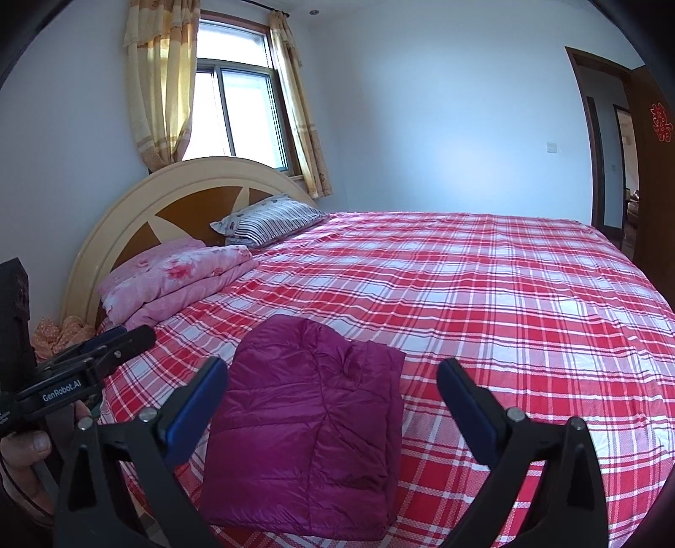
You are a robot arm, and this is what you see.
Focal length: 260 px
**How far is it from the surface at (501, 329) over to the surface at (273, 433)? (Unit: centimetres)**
40.9

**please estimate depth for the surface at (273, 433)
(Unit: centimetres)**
23.0

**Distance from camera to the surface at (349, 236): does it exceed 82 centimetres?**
Yes

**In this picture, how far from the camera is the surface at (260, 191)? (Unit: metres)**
1.472

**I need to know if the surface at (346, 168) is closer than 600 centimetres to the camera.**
Yes

